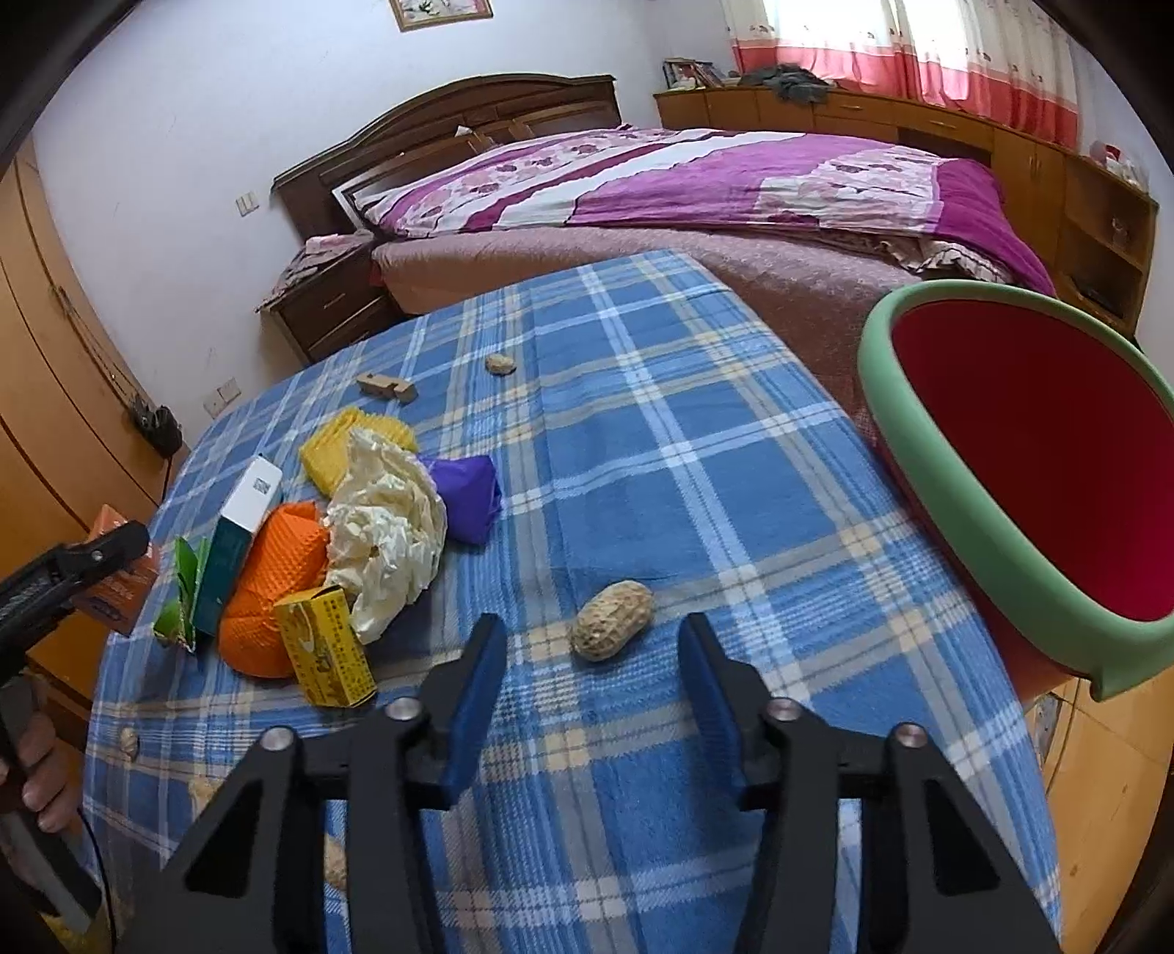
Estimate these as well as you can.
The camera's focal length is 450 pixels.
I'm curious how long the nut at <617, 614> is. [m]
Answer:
About 0.029 m.
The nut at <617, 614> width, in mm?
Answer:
About 17 mm.
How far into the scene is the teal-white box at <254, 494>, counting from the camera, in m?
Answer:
About 0.160 m.
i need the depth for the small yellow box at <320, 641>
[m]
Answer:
About 0.127 m.
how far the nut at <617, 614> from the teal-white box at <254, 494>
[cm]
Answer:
About 16.4 cm.
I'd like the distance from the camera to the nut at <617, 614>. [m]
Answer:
About 0.132 m.
